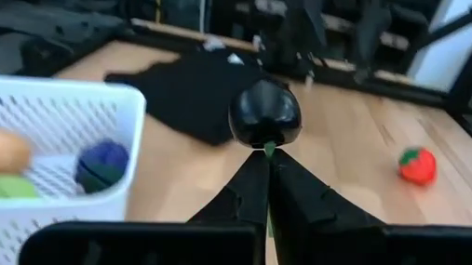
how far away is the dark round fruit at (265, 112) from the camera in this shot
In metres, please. 0.107 metres
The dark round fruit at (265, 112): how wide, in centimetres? 2.6 centimetres
